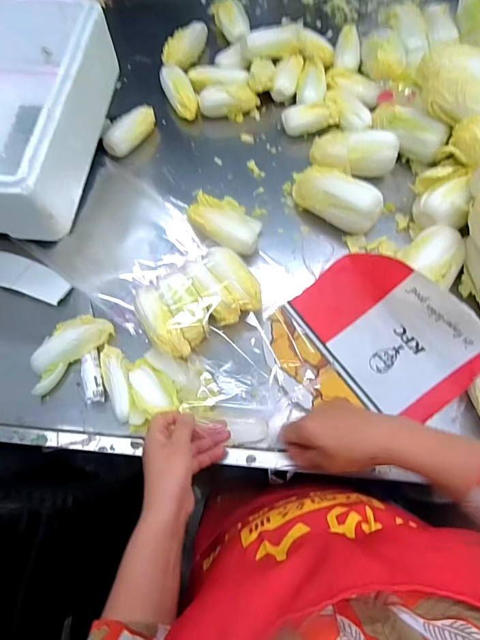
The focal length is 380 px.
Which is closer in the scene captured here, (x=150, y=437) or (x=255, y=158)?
(x=150, y=437)

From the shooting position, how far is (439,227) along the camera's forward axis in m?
0.56

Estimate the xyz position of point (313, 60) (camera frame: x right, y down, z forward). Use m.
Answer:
(0.143, -0.502, 0.733)

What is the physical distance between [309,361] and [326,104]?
47.3cm

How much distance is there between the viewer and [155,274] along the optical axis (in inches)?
23.96

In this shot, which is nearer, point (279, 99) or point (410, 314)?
point (410, 314)

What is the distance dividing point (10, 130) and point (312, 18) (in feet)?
2.25

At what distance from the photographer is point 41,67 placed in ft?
2.22

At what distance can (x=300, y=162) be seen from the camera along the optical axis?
27.36 inches

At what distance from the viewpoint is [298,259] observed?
626 millimetres

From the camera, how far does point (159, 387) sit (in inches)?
21.20

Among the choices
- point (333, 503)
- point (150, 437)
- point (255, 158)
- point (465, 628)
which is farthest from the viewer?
point (255, 158)

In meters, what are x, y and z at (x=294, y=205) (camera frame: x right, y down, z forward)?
(0.096, -0.200, 0.660)

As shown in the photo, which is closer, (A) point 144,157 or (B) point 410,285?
(B) point 410,285

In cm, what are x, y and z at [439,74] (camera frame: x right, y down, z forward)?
(30.1, -37.1, 57.2)

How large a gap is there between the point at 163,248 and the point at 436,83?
49.5cm

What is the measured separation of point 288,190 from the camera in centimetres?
67.3

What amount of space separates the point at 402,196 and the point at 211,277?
36.9 cm

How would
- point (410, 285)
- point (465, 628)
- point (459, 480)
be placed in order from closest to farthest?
point (465, 628) < point (459, 480) < point (410, 285)

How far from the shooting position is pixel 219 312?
1.806 feet

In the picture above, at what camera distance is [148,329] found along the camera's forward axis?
539 millimetres

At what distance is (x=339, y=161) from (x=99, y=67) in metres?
0.41

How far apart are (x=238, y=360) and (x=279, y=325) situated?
8.2cm
